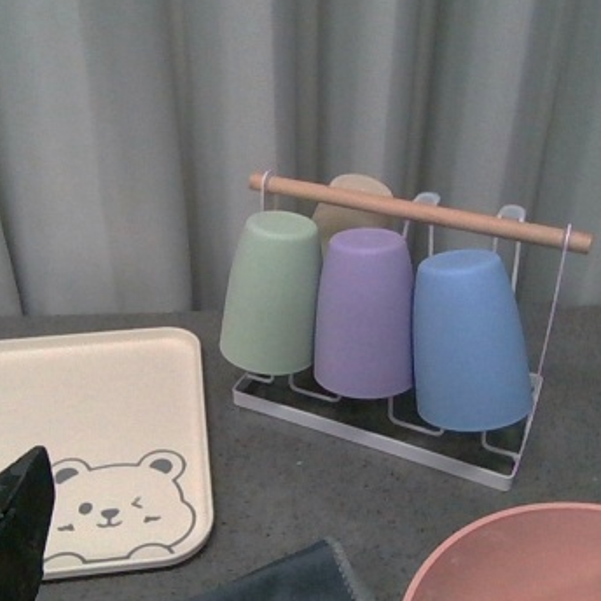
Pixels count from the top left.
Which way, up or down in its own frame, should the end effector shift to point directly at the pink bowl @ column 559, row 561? down
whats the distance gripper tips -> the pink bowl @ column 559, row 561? 323 millimeters
